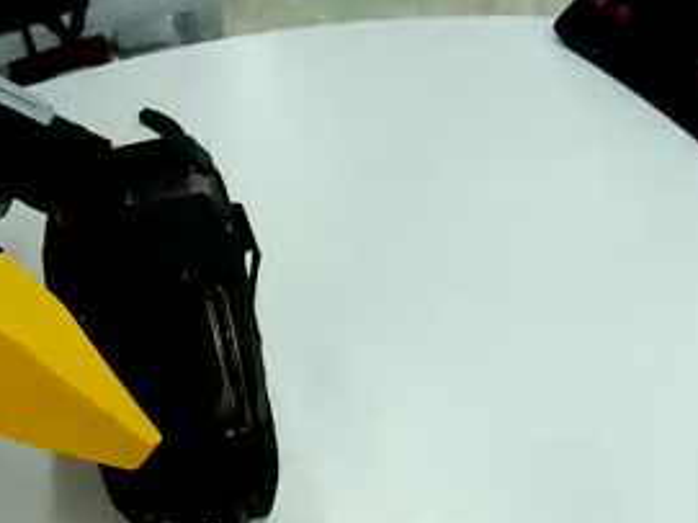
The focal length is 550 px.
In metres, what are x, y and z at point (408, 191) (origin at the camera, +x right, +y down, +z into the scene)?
(0.030, -0.034, 0.266)

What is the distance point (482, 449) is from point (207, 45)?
39.7cm

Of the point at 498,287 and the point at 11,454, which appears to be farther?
the point at 498,287

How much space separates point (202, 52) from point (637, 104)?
1.161ft

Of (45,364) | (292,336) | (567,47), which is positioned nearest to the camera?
(45,364)

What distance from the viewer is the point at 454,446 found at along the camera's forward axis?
165 millimetres

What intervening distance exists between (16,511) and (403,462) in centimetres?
12.2

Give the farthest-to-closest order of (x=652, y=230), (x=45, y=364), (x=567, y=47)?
(x=567, y=47)
(x=652, y=230)
(x=45, y=364)

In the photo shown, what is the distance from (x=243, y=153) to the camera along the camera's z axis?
0.291 metres

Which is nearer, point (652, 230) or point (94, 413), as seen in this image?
point (94, 413)

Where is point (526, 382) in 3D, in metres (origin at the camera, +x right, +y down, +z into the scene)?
(0.065, 0.041, 0.185)

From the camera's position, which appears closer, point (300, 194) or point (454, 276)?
point (454, 276)

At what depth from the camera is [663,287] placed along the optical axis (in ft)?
0.738

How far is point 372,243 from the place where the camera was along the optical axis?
23.6 cm

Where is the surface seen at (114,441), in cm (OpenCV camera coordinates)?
(-4.0, 3.2, 8.5)

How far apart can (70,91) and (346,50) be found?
0.223 metres

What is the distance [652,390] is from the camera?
18.3cm

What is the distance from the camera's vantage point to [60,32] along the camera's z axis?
78.1cm

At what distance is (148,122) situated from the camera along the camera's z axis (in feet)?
1.065

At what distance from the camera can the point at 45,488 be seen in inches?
5.56

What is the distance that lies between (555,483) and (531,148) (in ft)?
0.675

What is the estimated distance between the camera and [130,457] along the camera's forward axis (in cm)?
8.8

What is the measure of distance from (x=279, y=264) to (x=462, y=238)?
83 millimetres
